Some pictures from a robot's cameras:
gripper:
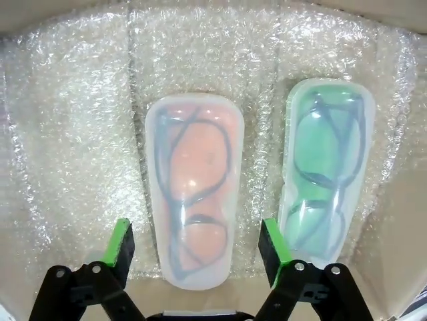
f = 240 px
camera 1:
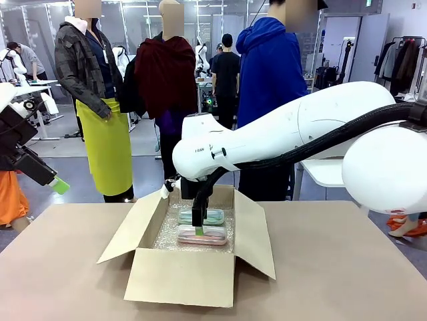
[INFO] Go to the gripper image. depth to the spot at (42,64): 13.9 centimetres
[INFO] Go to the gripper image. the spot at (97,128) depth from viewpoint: 16.4 centimetres
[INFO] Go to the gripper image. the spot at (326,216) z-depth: 16.5 centimetres
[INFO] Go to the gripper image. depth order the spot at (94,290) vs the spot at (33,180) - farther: the spot at (33,180)
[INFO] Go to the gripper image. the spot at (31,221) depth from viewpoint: 17.9 centimetres
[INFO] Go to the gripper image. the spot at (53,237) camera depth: 20.5 centimetres
